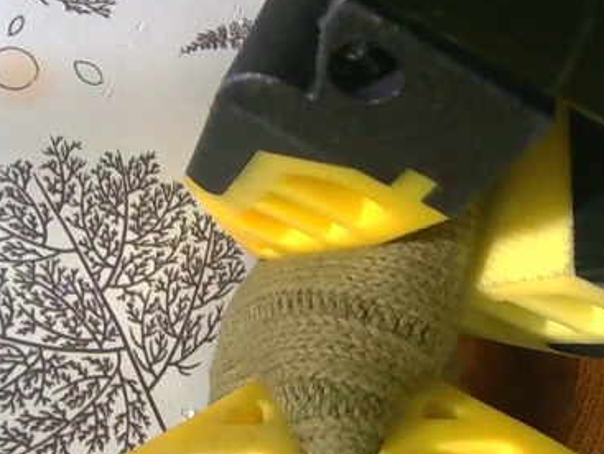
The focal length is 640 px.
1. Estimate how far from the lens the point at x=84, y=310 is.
Approx. 4.7 inches
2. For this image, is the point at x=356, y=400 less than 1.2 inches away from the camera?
Nope
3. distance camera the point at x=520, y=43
Approx. 1.6 inches
